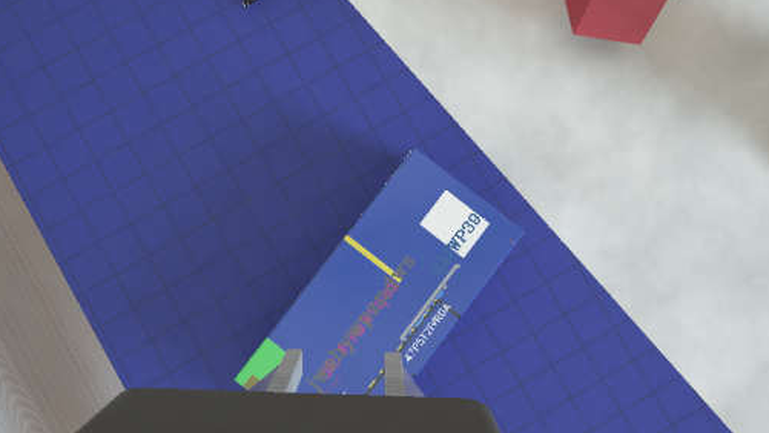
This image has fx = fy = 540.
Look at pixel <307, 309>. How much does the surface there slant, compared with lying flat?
About 0 degrees
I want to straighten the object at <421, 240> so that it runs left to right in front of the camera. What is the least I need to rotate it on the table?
About 52 degrees
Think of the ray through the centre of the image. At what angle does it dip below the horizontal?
About 87 degrees
